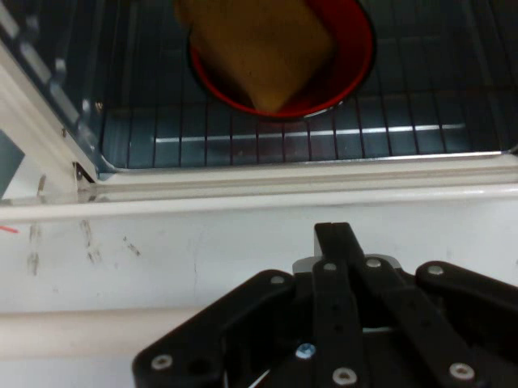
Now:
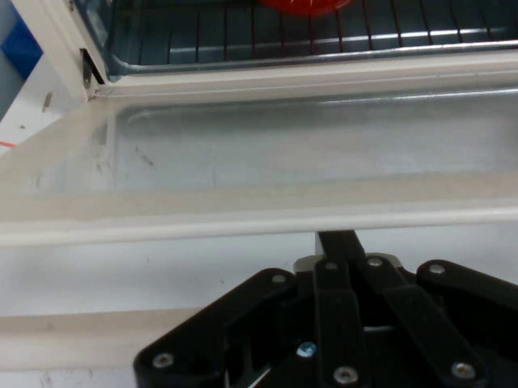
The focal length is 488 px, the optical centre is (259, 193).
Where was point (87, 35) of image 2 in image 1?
[79, 150]
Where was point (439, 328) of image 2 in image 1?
on the gripper
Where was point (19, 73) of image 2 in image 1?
hidden
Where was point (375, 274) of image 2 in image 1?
on the gripper
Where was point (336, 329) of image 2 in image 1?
on the gripper
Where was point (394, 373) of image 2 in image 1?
on the gripper
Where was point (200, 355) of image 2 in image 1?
on the gripper
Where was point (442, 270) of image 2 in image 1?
on the gripper
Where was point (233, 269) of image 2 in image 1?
hidden
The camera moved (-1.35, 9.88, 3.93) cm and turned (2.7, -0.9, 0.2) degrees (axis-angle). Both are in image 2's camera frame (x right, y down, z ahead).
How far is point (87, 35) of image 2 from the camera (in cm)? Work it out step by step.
Same point in image 1: (79, 150)
Lens distortion: small
Corrected for the turn = (79, 150) rotated by (-2.7, 0.9, -0.2) degrees = (88, 174)
Disparity in y = 174 - 35 = 139 px
Pixels from centre = 174 - 193 = -19 px
Depth = (focal length · move down - pixels from centre · move ahead) / disparity = (488 · 9.88 - (-19) · 3.93) / 139 = (4821.44 - (-74.67)) / 139 = 4896.11 / 139 = 35.2 cm
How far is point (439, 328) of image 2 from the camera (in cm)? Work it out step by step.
Same point in image 1: it moves with the camera, so can't triangulate
Estimated depth ≈ 10.9 cm
